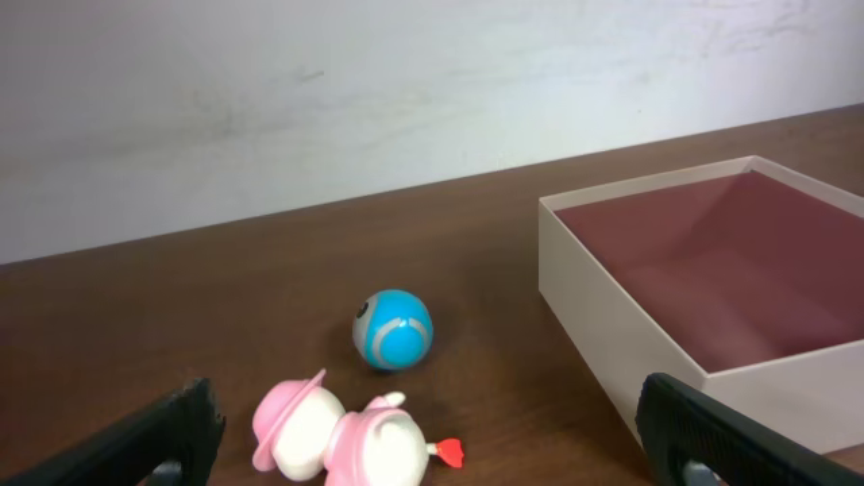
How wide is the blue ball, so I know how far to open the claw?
5.6 cm
